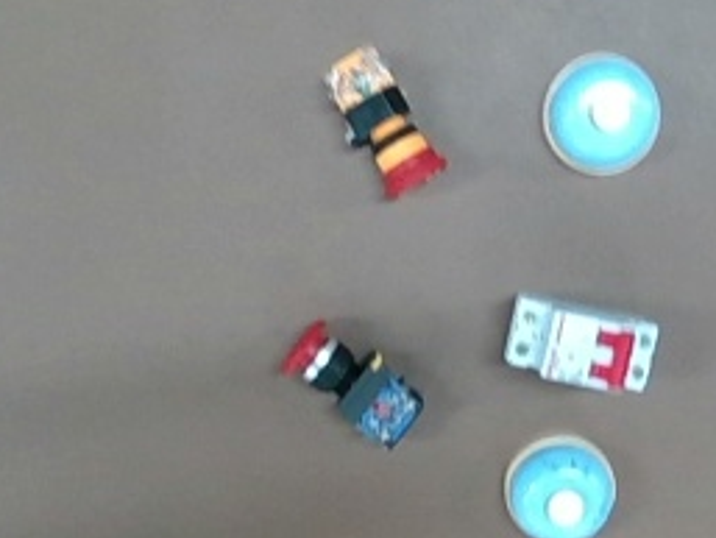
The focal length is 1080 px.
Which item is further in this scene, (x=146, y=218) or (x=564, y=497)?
(x=146, y=218)

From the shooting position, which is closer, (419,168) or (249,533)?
(419,168)

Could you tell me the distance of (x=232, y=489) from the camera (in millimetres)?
643

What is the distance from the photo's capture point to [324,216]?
62.5 cm

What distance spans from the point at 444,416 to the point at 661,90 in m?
0.223

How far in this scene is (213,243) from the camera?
0.631m

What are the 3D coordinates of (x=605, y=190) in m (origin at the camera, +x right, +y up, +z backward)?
(0.141, 0.044, -0.609)

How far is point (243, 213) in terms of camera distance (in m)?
0.628

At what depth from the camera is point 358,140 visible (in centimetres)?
59.9

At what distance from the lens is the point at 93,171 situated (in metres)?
0.634

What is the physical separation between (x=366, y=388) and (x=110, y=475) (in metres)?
0.169

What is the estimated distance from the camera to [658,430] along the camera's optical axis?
0.618m

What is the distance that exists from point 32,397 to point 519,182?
311 millimetres

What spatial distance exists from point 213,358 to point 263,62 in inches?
6.71

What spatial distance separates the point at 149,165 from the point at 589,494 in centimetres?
31.0

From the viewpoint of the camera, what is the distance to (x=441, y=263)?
0.621 meters

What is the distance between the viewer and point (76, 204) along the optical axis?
0.636m

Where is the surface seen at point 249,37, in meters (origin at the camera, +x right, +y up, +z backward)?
(-0.059, 0.127, -0.620)

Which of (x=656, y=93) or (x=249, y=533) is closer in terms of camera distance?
(x=656, y=93)

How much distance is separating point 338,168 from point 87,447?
222mm

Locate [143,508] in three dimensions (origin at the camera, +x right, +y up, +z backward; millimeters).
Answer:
(-128, -144, -649)
